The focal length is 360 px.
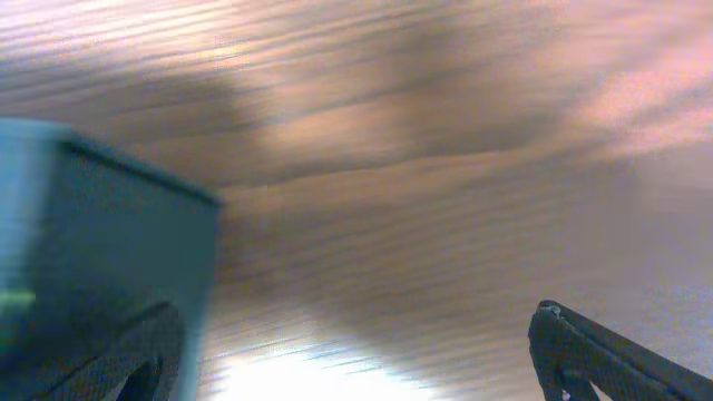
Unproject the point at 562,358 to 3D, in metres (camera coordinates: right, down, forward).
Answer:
(0.046, 0.035, 0.079)

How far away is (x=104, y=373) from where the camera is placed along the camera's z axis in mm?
69

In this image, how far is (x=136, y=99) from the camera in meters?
0.16

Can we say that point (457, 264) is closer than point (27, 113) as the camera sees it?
Yes

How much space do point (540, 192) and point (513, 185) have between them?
1.1 centimetres

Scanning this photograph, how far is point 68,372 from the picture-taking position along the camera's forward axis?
0.204ft

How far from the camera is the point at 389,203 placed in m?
0.15

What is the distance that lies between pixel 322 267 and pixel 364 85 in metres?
0.08

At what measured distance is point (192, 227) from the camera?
0.434ft

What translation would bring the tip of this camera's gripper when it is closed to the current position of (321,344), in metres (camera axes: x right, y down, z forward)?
(-0.012, 0.021, 0.043)

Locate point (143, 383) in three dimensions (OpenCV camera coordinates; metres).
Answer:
(-0.049, 0.043, 0.084)

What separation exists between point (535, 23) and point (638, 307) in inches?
4.86

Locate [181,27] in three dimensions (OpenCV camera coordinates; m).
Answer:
(-0.080, -0.080, 0.167)

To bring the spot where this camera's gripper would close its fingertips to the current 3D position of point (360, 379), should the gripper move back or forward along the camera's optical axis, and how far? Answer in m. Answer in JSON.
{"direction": "forward", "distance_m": 0.040}

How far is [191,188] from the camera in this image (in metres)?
0.14

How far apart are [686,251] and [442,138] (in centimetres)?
10.2

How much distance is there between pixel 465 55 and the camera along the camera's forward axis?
157mm

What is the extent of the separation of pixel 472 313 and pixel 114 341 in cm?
11.5

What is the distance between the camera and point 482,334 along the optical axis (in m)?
0.14

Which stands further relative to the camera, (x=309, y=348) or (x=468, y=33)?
(x=468, y=33)

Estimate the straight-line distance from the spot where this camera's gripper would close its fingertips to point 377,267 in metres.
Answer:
0.05

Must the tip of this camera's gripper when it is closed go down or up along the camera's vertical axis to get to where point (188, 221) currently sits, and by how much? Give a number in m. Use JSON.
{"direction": "up", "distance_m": 0.027}

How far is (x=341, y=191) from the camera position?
148mm

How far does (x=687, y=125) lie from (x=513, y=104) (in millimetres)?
70
